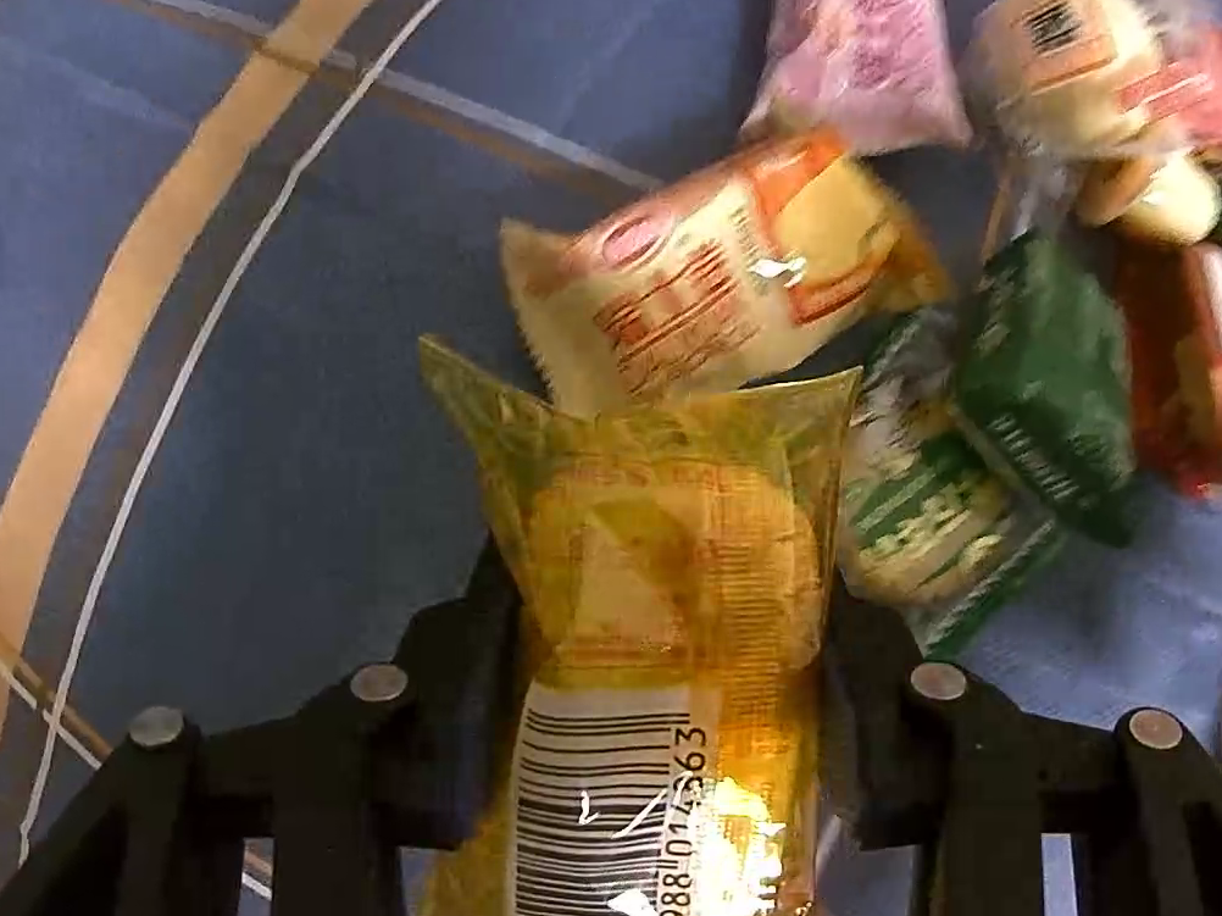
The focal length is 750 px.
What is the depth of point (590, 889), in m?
0.073
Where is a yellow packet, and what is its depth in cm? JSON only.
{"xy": [728, 275], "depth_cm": 16.2}
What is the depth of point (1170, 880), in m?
0.042
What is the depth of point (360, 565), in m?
0.171
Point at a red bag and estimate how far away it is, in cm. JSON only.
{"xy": [1216, 412], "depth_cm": 15.8}
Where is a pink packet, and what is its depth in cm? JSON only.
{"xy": [857, 43], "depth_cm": 19.1}
